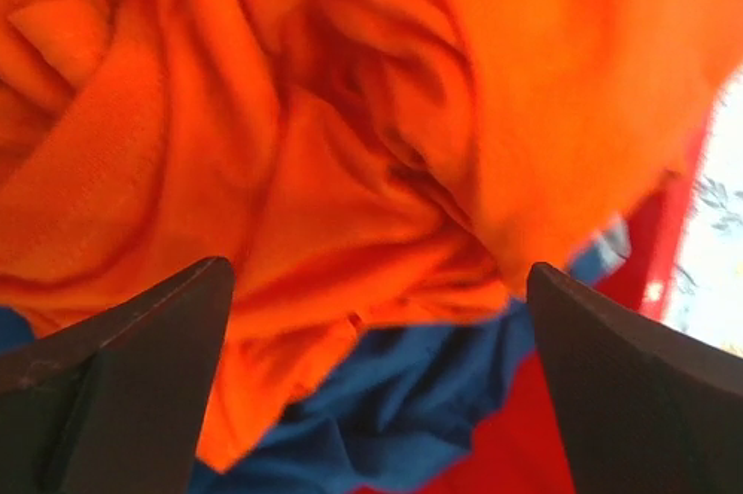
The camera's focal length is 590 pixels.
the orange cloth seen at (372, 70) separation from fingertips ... 5.7 cm
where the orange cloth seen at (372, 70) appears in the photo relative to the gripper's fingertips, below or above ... above
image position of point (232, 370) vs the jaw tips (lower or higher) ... lower
